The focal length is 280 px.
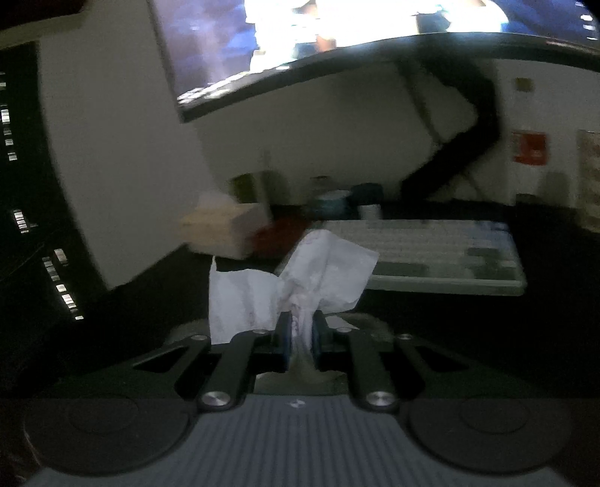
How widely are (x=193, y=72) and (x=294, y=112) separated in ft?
0.925

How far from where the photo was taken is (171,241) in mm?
900

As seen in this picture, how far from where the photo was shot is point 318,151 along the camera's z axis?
1.916 feet

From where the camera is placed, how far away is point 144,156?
0.777m

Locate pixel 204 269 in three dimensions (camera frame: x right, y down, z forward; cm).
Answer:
(-15.6, 3.3, 45.9)

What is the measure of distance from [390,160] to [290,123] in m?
0.232

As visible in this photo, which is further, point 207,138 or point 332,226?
point 207,138

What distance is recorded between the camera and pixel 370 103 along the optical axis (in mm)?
480

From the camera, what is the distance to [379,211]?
1.544ft

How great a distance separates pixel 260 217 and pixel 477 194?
16.17 inches

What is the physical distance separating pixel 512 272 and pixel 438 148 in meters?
0.301

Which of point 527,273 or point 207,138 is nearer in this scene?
point 527,273

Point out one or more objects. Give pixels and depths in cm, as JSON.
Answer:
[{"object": "crumpled white tissue", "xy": [300, 277], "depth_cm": 16.0}, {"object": "keyboard", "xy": [431, 251], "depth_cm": 31.4}]

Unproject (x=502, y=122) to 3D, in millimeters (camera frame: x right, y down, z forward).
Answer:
(366, -229, 362)

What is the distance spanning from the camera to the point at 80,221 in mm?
904

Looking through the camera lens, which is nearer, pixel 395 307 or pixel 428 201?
pixel 395 307

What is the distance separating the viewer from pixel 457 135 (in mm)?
418

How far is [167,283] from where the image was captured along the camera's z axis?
1.460ft
